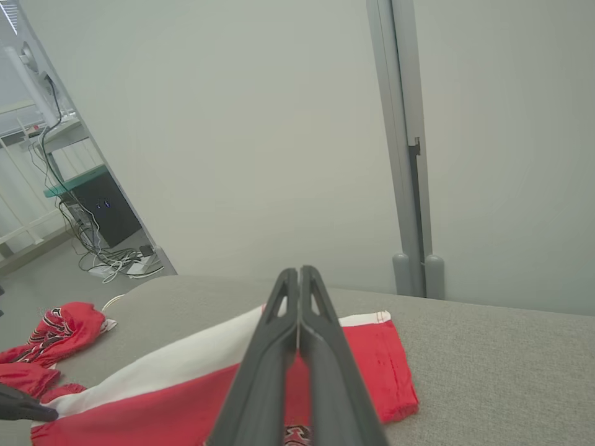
- Tell me the distance from the viewpoint to the point at column 127, row 196. Roughly is fine.
- 112 centimetres
- Point to any garment. Write NOT_FOUND for anything that's not in the picture.
- column 382, row 360
